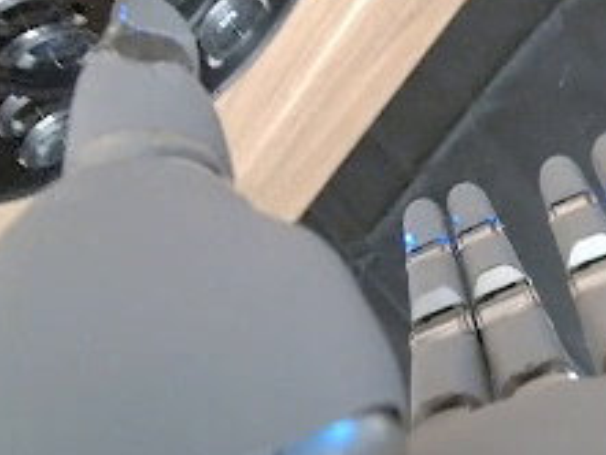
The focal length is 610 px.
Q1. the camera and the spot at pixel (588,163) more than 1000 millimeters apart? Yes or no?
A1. No

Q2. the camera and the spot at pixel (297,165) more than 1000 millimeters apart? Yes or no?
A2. No

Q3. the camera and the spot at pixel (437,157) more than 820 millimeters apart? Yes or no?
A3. No

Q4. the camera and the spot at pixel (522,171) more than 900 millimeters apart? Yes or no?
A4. No

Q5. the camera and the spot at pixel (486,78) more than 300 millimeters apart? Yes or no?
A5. Yes

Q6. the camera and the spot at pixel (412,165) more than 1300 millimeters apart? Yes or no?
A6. No

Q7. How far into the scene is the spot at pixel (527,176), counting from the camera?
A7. Approximately 546 millimeters

